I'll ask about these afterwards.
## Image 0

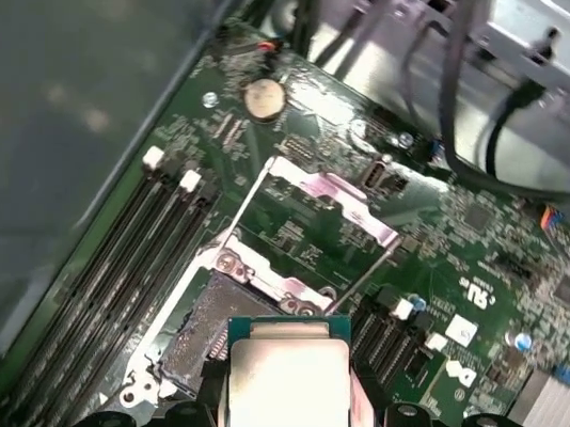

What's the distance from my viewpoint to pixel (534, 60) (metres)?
0.141 m.
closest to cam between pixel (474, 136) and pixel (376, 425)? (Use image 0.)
Pixel (376, 425) sits closer.
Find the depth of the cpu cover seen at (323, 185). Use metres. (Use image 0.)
Close to 0.214 m.
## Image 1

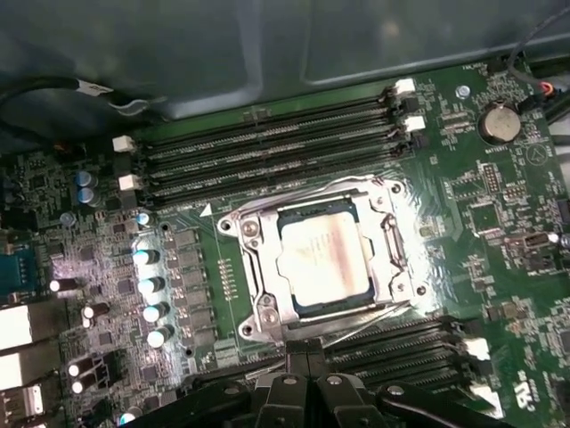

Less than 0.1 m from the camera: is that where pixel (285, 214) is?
No.
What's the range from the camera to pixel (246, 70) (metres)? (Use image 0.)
Around 0.215 m.
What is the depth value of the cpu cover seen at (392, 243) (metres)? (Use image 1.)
The depth is 0.185 m.
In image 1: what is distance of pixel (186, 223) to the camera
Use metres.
That's 0.189 m.
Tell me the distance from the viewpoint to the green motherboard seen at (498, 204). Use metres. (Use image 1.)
0.194 m from the camera.
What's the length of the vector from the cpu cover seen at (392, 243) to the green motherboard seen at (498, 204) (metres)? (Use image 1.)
They're about 0.067 m apart.
